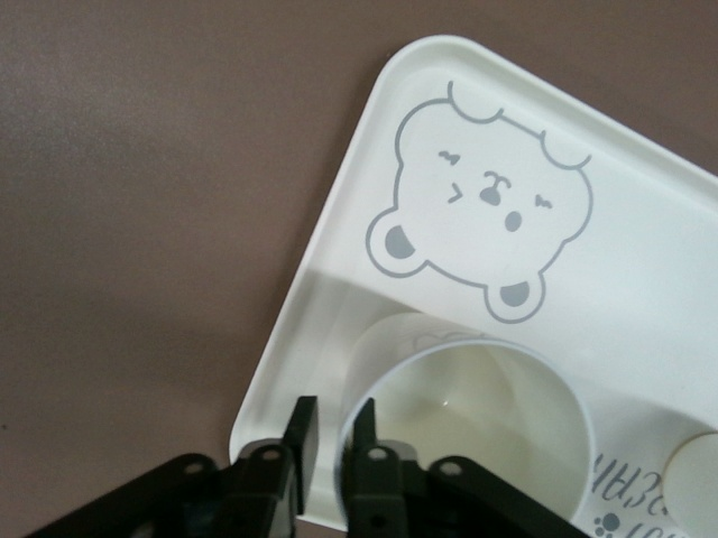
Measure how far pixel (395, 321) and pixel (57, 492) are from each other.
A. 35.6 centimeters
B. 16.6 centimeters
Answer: B. 16.6 centimeters
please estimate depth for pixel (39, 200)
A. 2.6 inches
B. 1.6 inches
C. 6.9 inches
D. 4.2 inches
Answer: C. 6.9 inches
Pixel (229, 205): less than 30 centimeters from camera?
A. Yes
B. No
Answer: A. Yes
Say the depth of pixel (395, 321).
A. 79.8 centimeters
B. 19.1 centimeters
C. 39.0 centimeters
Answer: B. 19.1 centimeters
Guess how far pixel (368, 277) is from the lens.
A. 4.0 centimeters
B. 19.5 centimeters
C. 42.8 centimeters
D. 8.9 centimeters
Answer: B. 19.5 centimeters
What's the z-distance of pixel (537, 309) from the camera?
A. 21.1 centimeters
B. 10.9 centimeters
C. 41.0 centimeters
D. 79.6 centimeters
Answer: A. 21.1 centimeters
